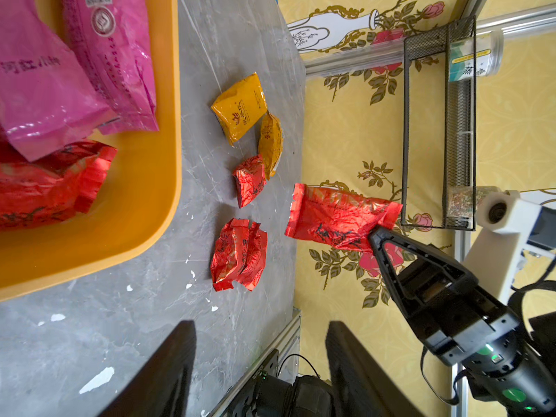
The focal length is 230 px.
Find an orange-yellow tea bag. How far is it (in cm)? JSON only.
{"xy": [240, 106], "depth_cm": 32.6}
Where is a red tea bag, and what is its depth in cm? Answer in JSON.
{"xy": [335, 218], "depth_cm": 21.8}
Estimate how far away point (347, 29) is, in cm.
62.9
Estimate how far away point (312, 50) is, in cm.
71.2
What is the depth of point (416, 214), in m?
0.62
